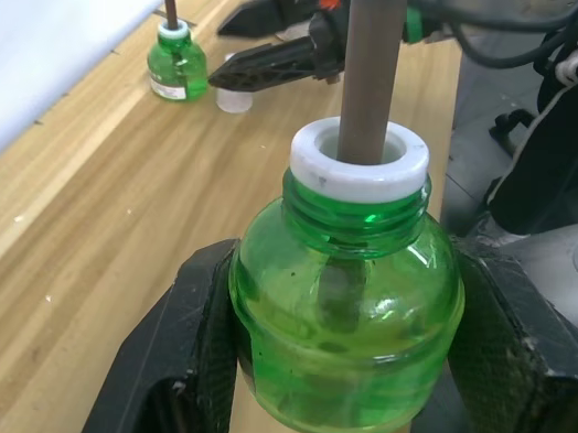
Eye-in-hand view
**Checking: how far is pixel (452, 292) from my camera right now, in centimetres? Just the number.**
7.3

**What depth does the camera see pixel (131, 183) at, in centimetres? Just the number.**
29.6

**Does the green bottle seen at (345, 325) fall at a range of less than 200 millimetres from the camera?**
Yes

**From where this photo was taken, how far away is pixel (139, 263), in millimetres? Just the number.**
261

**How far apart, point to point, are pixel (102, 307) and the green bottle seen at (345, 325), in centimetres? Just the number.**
21.1

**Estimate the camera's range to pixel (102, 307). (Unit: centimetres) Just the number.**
24.2

